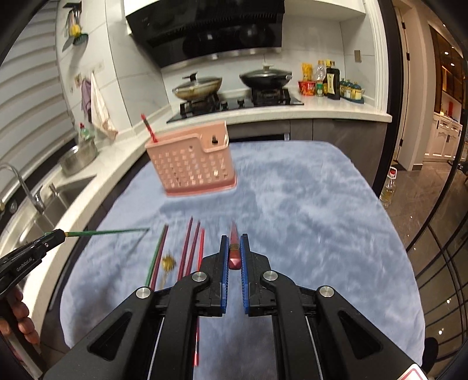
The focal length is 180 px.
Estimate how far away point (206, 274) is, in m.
0.074
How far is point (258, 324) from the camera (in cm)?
18.9
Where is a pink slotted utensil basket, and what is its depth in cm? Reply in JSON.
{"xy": [192, 161], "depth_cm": 37.9}
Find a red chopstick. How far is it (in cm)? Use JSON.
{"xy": [195, 238], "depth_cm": 32.0}
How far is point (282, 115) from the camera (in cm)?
76.9
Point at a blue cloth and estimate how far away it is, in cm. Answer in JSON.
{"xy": [306, 209], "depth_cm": 32.1}
